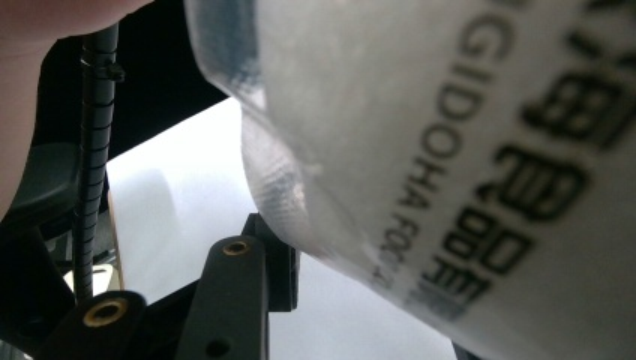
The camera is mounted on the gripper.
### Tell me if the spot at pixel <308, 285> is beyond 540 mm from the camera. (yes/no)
No.

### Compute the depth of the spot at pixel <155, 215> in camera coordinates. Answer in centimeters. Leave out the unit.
31.2

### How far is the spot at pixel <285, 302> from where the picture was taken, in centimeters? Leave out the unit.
9.2

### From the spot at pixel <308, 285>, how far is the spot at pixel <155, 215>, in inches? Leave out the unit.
6.9

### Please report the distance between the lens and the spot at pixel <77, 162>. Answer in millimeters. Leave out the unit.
256

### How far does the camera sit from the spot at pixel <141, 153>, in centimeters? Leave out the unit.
38.0

